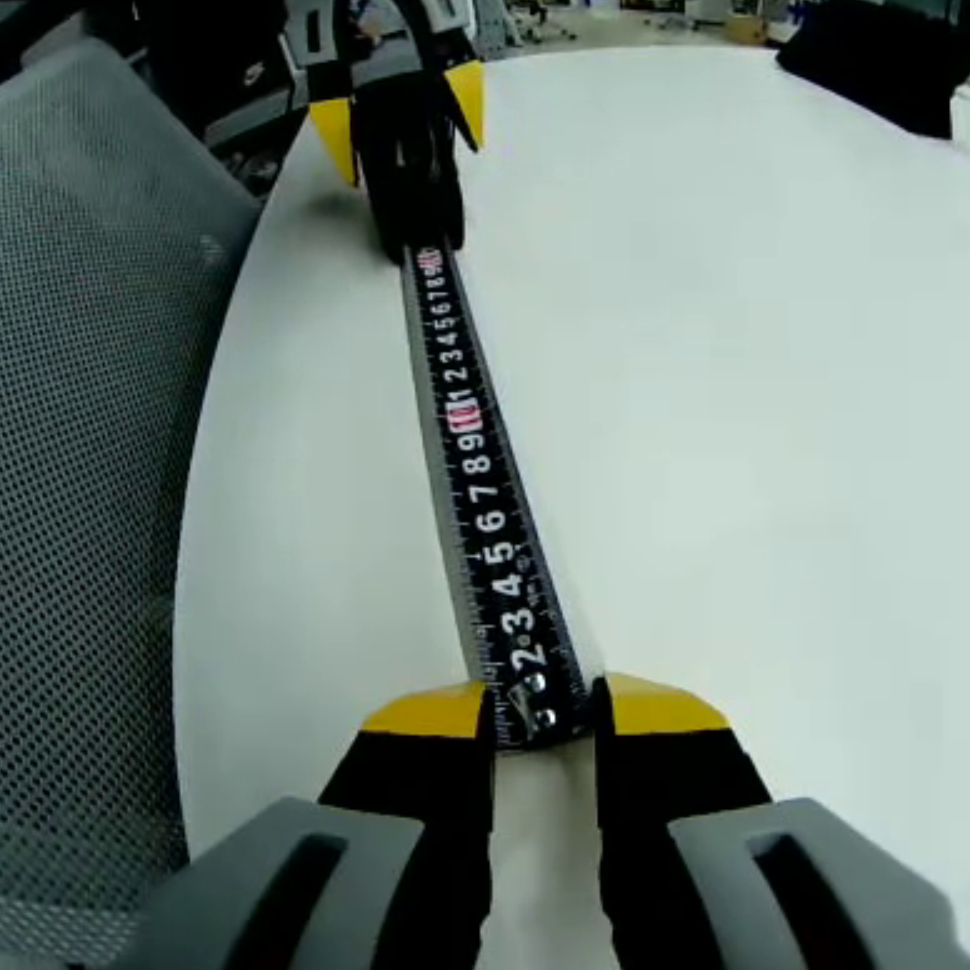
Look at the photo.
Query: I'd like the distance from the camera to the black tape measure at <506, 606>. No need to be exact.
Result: 13 cm
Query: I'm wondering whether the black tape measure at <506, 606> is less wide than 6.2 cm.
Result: yes
